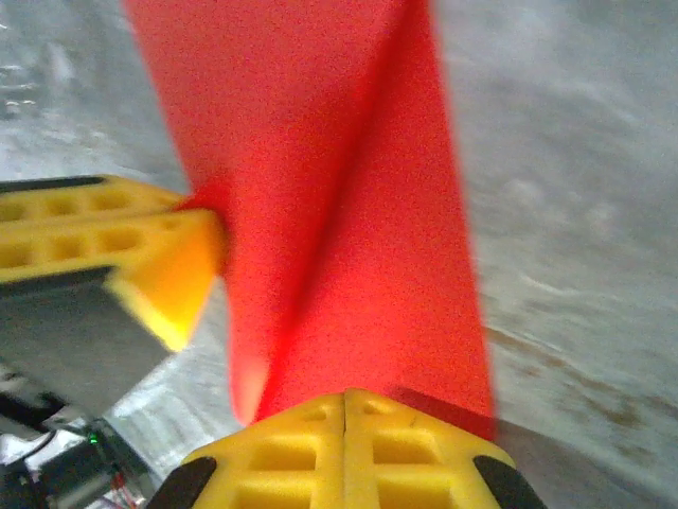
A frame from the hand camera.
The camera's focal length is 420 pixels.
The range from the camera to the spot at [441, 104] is 2.8 in.
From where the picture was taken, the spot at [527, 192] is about 2.6 in away.
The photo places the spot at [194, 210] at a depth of 4.9 in.
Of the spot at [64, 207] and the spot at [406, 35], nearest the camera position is the spot at [406, 35].
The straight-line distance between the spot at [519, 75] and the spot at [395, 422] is 2.4 in.
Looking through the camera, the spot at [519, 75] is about 2.4 in away.
